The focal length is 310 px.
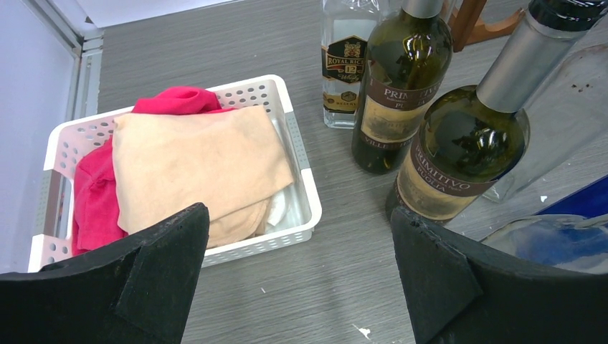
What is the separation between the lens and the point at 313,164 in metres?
0.430

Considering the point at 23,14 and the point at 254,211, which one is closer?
the point at 254,211

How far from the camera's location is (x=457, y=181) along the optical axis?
0.737 ft

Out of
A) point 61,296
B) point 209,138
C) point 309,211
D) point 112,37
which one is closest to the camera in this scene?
point 61,296

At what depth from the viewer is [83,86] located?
1.792ft

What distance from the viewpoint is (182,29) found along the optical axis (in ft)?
1.884

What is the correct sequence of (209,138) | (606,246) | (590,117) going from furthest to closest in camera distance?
1. (209,138)
2. (590,117)
3. (606,246)

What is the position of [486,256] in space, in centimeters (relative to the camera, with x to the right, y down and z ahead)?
(4.9, 2.2, 8.2)

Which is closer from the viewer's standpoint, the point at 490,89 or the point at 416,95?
the point at 490,89

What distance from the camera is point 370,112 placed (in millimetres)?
311

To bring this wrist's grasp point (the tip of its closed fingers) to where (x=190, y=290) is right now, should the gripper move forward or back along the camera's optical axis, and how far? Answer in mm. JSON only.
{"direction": "back", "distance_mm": 23}

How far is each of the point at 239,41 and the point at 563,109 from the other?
1.576ft

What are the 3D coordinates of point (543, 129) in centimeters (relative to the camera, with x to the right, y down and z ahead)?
(20.8, -3.9, 26.6)

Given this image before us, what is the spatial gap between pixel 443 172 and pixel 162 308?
20.1 cm

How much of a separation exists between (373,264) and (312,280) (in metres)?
0.075

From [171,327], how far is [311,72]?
1.507ft

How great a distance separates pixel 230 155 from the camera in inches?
13.49

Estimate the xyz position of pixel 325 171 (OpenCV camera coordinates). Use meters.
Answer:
(0.030, -0.003, 0.424)

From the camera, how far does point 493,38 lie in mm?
509

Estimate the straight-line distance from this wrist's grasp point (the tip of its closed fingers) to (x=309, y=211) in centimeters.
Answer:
17.3

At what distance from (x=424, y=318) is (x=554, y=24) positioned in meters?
0.137

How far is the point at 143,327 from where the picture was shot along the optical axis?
0.089m

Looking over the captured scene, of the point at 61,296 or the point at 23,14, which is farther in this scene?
the point at 23,14

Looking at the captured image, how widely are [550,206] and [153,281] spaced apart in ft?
1.174

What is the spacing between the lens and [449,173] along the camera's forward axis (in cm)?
22.4

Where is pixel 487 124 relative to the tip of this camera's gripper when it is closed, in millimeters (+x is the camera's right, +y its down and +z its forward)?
(119, -49, 45)

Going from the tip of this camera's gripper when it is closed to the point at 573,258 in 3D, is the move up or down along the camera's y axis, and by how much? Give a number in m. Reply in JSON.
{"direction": "down", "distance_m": 0.032}
